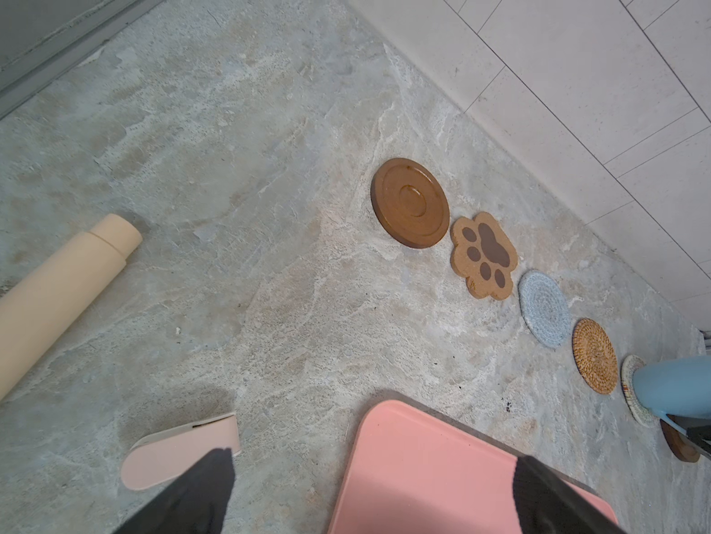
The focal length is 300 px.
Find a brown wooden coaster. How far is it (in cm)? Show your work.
Location: (408, 199)
Edges: (381, 166), (438, 241)
Size in the image = sqrt((438 - 381)^2 + (241 - 166)^2) = 94 px
Physical size: about 10.9 cm
Distance = focal length * physical size / size in the image = 300 * 10.9 / 94 = 34.8 cm
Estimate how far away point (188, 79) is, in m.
0.289
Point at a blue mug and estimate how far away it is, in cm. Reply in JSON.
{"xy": [692, 386], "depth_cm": 43.2}
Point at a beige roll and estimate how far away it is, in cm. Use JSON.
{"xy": [55, 305], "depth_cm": 18.3}
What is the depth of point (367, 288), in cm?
31.6
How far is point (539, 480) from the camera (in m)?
0.081
